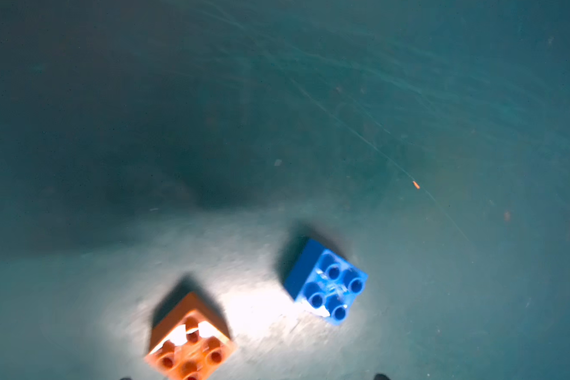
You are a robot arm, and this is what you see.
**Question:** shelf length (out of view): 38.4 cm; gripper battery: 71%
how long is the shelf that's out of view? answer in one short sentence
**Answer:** the shelf is 38.4 cm long.

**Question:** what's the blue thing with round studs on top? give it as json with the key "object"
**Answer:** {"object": "toy brick"}

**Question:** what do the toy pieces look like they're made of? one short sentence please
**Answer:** they look like they're made of shiny plastic.

**Question:** What distance is the dark blue brick at 326,285 from the camera at? Roughly is fine. Spell it out.
**Answer:** Fifteen centimetres

**Question:** Is the gripper pointing at the orange brick at 190,347 tightly enough, meaning within 3 centimetres? True or false?
**Answer:** False

**Question:** Report the depth value at the orange brick at 190,347. Roughly is fine. Spell it out.
**Answer:** Fourteen centimetres

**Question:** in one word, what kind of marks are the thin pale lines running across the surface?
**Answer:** scratches

